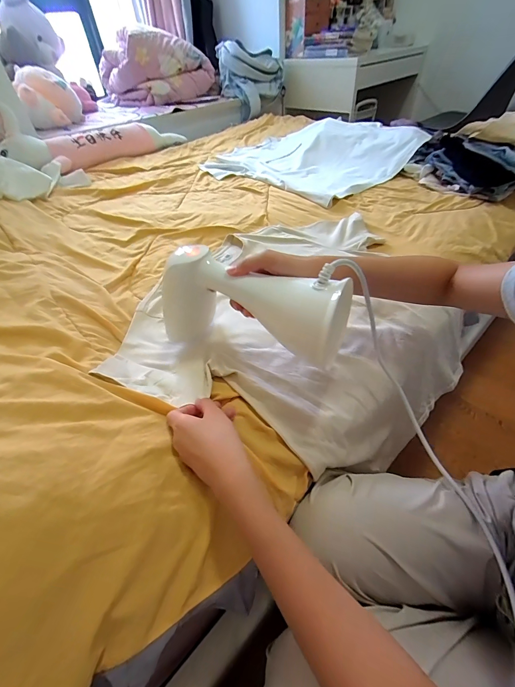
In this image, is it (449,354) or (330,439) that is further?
(449,354)

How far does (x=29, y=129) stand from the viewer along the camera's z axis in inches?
42.49

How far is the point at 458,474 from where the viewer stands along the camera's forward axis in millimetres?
811

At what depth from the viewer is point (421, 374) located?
0.56m

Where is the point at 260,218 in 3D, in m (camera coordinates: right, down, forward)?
(0.008, -0.333, 0.790)

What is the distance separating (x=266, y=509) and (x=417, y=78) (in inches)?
95.73

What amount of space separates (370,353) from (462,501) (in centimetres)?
22.5

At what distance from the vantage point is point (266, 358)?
46.4 centimetres

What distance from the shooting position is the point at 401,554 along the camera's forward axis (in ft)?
1.10

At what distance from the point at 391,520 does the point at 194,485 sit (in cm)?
22.9

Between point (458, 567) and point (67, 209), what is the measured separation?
3.816 feet

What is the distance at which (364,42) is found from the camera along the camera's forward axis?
4.890ft

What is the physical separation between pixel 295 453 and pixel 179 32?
8.491 feet

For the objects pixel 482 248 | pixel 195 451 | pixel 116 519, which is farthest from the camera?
pixel 482 248

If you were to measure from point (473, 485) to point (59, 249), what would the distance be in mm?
918

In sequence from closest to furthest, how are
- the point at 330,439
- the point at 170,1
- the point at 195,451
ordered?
the point at 195,451 < the point at 330,439 < the point at 170,1

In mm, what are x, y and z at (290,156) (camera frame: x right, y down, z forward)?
(132, -738, 1164)

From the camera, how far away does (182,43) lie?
146.7 centimetres

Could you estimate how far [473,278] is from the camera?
0.38 metres

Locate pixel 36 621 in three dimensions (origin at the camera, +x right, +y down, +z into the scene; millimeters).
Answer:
(-160, 201, 222)

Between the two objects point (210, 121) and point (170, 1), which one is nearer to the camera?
point (210, 121)

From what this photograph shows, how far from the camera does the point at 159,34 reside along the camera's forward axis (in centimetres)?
141.0
